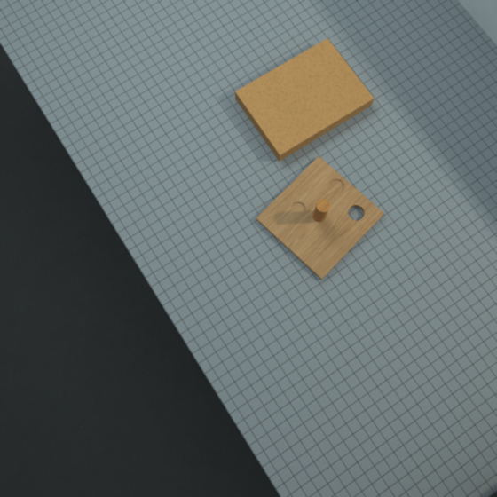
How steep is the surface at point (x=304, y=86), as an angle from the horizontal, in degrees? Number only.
0

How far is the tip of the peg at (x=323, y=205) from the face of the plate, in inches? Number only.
2.6

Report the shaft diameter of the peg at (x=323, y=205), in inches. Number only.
1.0

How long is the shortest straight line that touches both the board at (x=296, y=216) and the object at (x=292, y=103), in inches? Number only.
1.5

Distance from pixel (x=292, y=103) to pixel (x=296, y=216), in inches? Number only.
9.4

